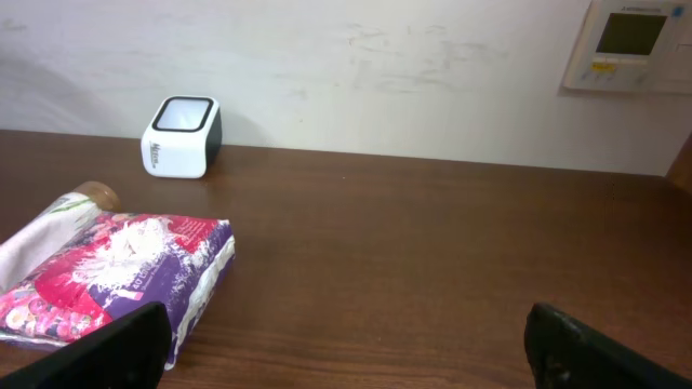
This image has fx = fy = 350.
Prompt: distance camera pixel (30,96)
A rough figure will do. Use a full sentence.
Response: The distance between the lens and pixel (30,96) is 61 cm.

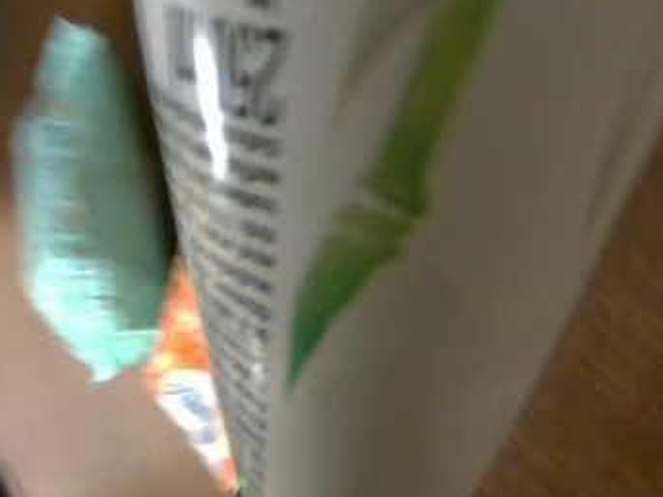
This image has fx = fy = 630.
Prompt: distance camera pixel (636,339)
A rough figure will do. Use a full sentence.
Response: The distance between the lens and pixel (636,339) is 12 cm.

